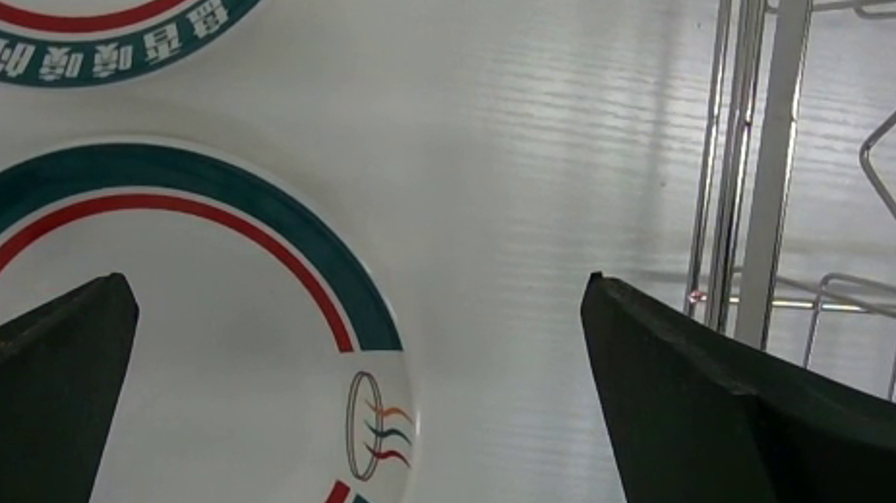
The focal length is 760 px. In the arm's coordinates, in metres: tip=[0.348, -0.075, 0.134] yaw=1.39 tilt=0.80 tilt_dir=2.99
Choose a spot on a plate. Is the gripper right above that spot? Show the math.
Plate: at (250, 490)
Going straight down, the gripper lands at: (380, 222)
Gap right in the picture ≈ -0.051 m
Gap up in the picture ≈ -0.102 m
Picture right, in the arm's axes = (cos(yaw), sin(yaw)) = (cos(1.39), sin(1.39)) = (0.180, 0.984)
Picture up, in the arm's axes = (-sin(yaw), cos(yaw)) = (-0.984, 0.180)
Move = gap right · picture right + gap up · picture up = -0.051 · (0.180, 0.984) + (-0.102) · (-0.984, 0.180) = (0.091, -0.069) m
New position = tip + move = (0.348, -0.075) + (0.091, -0.069) = (0.439, -0.144) m
Length of the move = √(0.091² + (-0.069)²) = 0.114 m
Lined up (within 0.02 m)? 0.114 ≥ 0.02, so no
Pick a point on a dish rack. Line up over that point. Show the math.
Dish rack: at (753, 16)
Going straight down, the gripper lands at: (380, 222)
Gap right in the picture ≈ 0.128 m
Gap up in the picture ≈ 0.071 m
Picture right, in the arm's axes = (cos(yaw), sin(yaw)) = (cos(1.39), sin(1.39)) = (0.180, 0.984)
Picture up, in the arm's axes = (-sin(yaw), cos(yaw)) = (-0.984, 0.180)
Move = gap right · picture right + gap up · picture up = 0.128 · (0.180, 0.984) + 0.071 · (-0.984, 0.180) = (-0.047, 0.139) m
New position = tip + move = (0.348, -0.075) + (-0.047, 0.139) = (0.301, 0.064) m
Length of the move = √((-0.047)² + 0.139²) = 0.147 m
Lined up to begin with (within 0.02 m)? 0.147 ≥ 0.02, so no
